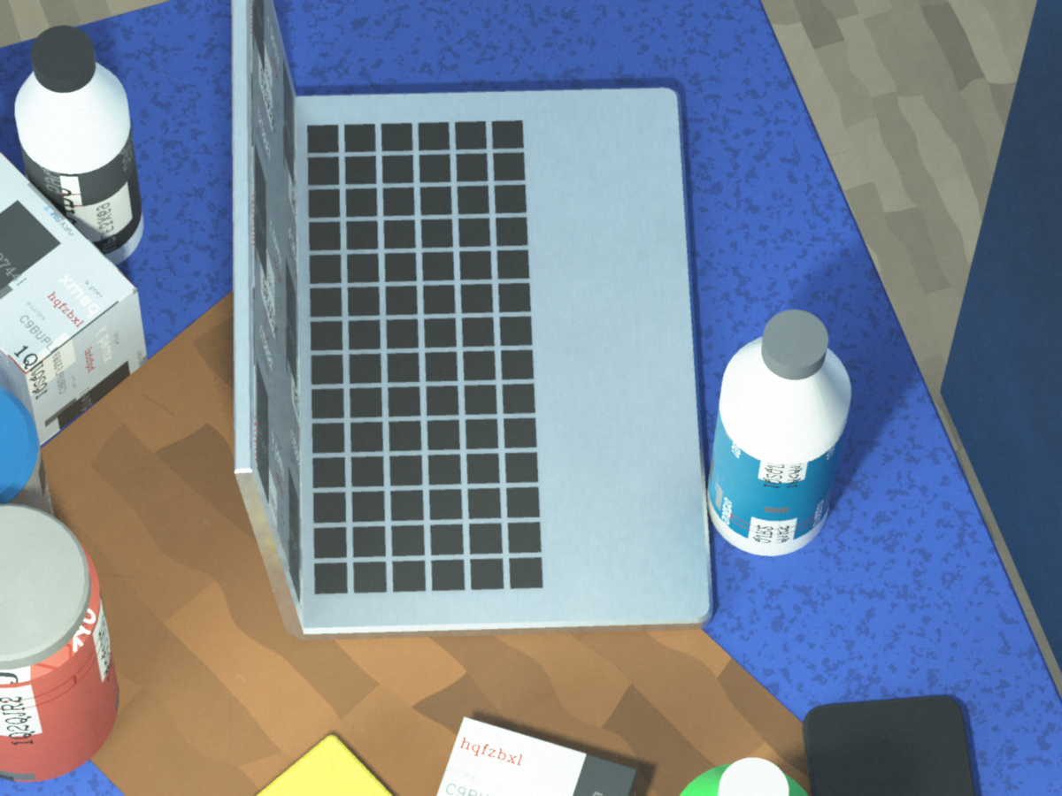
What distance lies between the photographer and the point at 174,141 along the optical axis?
2082 millimetres

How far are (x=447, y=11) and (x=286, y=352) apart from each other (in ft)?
0.857

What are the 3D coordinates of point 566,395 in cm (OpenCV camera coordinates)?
(1.8, -0.1, 200.5)

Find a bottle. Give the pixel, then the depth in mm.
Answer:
(80,141), 1936 mm

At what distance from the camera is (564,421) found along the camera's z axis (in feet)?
6.558

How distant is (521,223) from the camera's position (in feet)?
6.717

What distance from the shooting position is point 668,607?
6.415 ft

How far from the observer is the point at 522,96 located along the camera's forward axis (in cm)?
208.2

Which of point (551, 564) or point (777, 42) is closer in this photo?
point (551, 564)

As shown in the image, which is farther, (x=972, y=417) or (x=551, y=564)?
(x=972, y=417)

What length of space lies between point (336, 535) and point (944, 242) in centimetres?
112.7

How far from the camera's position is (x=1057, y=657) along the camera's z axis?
2.849 m

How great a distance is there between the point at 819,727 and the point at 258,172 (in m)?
0.378

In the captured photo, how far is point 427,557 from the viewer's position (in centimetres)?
196.4

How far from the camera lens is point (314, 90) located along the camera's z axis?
2097mm

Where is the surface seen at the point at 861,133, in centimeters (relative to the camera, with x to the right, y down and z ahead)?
(25.0, -20.1, 304.4)

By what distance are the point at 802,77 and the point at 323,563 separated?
1.192 meters
